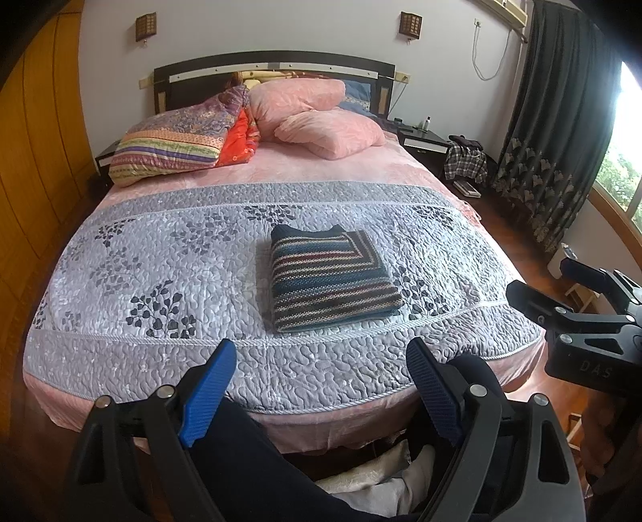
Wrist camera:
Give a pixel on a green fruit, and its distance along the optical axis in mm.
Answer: I can't tell, because I don't see any green fruit.
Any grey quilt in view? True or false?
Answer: True
